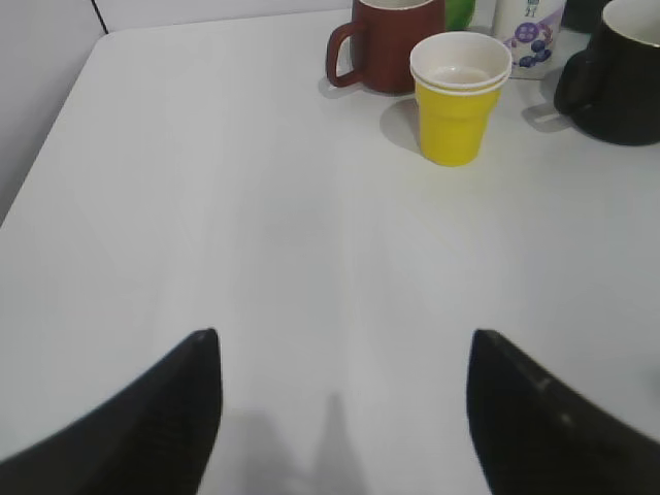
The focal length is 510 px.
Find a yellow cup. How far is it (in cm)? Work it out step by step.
Location: (461, 69)
Endpoints: (460, 32), (460, 164)
Size in pixels = 164 - 32 = 132 px
True size ≈ 10.0 cm
Distance from the camera = focal length · true size / size in pixels = 510 · 10.0 / 132 = 38.6 cm
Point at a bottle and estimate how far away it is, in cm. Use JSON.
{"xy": [526, 25], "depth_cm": 44.5}
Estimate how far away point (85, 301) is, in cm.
35.6
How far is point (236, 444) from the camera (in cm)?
28.2
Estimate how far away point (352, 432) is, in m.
0.280
